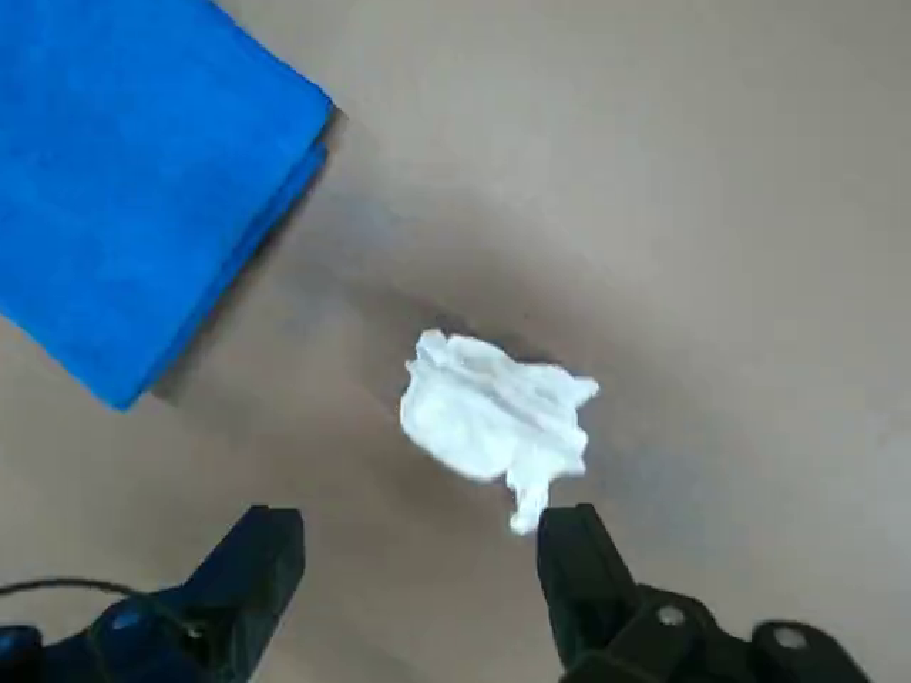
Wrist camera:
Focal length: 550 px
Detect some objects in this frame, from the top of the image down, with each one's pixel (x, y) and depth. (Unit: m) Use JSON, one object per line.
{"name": "blue cloth", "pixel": [148, 148], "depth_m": 0.246}
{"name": "crumpled white tissue", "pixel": [484, 414], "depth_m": 0.274}

